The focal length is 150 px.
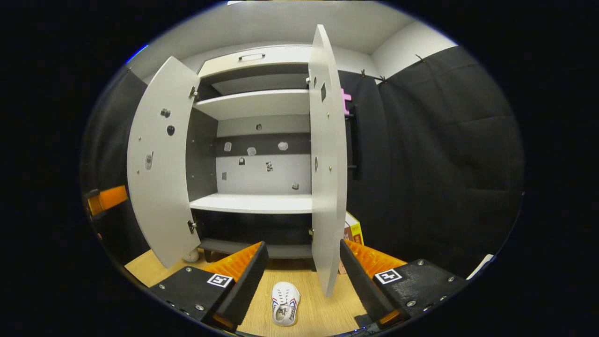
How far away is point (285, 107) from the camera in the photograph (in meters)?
0.609

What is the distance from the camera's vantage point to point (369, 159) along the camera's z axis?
3.205ft

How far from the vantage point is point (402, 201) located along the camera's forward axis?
2.813 feet

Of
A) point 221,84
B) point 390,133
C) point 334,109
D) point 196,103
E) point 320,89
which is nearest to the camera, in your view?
point 334,109

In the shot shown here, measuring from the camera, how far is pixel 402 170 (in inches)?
34.78

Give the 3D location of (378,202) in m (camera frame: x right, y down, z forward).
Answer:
(0.573, 0.251, 0.973)

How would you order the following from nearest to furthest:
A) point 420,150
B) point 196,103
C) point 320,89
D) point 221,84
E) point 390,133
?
point 320,89 < point 196,103 < point 221,84 < point 420,150 < point 390,133

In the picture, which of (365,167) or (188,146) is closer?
(188,146)

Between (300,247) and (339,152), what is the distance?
456 millimetres

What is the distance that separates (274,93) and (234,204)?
1.571 feet

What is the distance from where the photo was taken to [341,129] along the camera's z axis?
203mm

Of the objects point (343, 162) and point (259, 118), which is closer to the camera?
point (343, 162)

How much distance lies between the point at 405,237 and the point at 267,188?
39.32 inches

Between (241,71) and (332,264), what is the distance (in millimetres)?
778

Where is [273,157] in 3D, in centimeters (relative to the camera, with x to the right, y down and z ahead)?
(-13.0, -8.4, 71.5)

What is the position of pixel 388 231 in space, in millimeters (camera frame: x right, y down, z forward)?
(675, 518, 929)

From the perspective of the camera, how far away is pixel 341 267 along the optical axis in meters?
0.450

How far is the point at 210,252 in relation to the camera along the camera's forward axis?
18.42 inches

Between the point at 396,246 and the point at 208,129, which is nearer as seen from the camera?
the point at 208,129

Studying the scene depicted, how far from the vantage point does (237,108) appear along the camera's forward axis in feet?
1.855

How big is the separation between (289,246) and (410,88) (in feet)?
4.458

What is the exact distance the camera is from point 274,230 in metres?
0.639

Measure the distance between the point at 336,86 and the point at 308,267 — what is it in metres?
0.676
